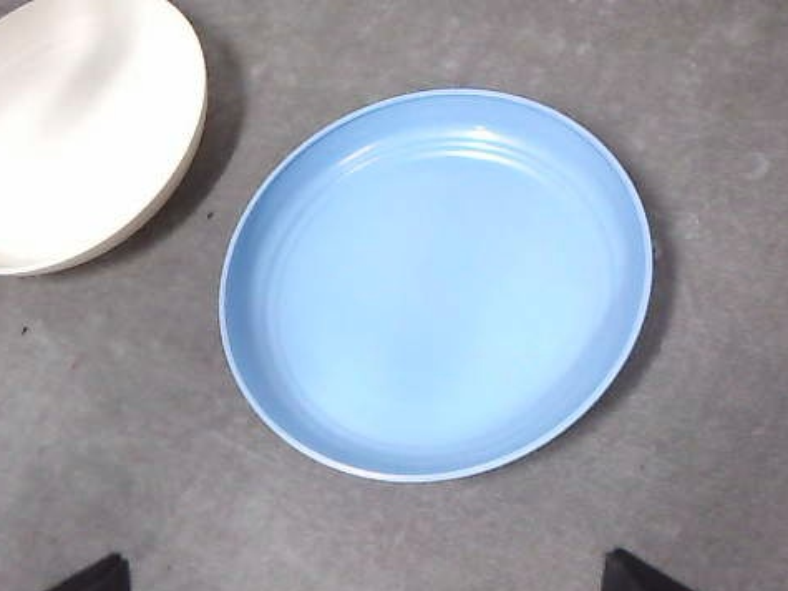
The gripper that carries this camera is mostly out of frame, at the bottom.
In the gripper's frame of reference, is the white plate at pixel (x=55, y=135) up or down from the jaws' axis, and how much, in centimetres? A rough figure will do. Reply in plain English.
The up/down offset of the white plate at pixel (x=55, y=135) from the tool axis, in the tool frame, is 5 cm up.

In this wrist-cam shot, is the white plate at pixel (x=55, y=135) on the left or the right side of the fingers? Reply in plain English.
In this image, the white plate at pixel (x=55, y=135) sits on the gripper's left.

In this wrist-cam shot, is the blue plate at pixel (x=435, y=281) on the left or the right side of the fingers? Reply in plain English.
In this image, the blue plate at pixel (x=435, y=281) sits on the gripper's right.

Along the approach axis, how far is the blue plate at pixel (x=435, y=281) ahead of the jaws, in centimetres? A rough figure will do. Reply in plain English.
The approach-axis offset between the TCP and the blue plate at pixel (x=435, y=281) is 25 cm.

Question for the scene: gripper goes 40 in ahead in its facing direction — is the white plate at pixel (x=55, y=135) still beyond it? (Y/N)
N

